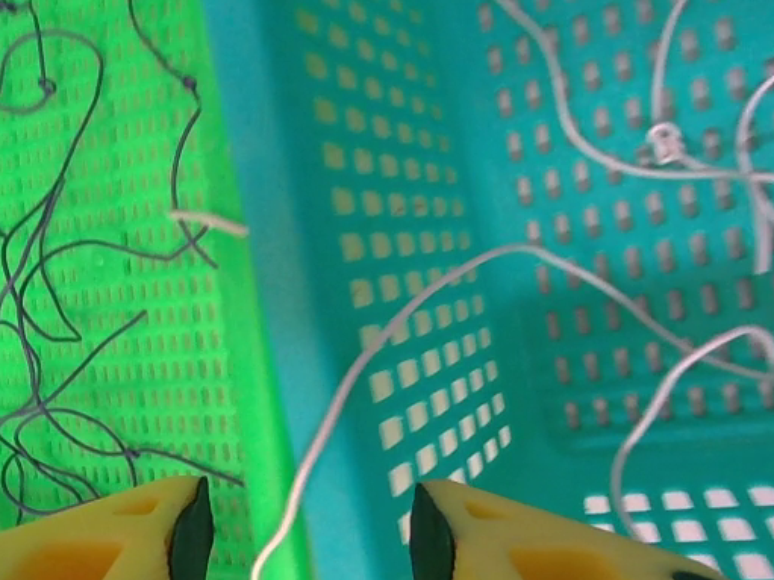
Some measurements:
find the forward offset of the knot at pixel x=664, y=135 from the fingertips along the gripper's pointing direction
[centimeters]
The knot at pixel x=664, y=135 is 11.3 centimeters ahead.

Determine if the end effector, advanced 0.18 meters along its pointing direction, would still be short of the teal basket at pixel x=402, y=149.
no

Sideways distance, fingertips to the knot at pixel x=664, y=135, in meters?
Maybe 0.107 meters to the right.

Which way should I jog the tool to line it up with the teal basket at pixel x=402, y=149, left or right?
right

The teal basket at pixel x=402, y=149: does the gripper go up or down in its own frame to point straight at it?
Go up.

